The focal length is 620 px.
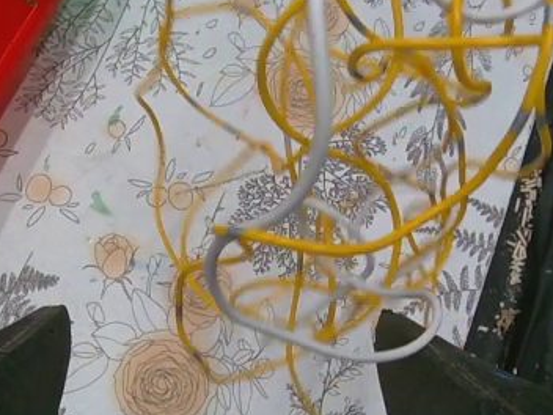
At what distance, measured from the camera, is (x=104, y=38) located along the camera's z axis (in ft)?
0.936

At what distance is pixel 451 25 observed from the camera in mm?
310

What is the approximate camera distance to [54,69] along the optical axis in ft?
0.908

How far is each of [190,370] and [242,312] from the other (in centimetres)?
3.2

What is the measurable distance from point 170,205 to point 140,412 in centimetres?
8.8

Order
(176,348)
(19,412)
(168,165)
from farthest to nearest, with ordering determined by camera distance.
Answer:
(168,165), (176,348), (19,412)

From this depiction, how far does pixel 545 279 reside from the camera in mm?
293

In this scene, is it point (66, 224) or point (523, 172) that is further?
point (523, 172)

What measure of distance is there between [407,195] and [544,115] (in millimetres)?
86

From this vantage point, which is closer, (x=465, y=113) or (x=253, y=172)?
(x=253, y=172)

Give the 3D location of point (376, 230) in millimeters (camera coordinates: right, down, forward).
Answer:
(44, 10, 279)

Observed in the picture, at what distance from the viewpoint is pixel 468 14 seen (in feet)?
1.045

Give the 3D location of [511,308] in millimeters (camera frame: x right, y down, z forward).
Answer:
(109, 47, 292)

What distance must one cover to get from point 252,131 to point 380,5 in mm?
95

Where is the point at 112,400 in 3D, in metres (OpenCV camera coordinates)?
(-0.066, 0.078, 0.240)

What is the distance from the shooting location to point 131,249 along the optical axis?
0.259 metres

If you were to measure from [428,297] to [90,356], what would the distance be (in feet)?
0.478

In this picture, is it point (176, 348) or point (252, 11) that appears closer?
point (176, 348)

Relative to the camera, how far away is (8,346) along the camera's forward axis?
10.8cm

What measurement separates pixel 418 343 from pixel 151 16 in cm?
22.5

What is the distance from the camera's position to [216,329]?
25.5 centimetres

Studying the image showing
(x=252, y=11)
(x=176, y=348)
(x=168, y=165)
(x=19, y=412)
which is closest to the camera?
(x=19, y=412)

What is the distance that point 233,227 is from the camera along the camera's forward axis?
0.862 feet
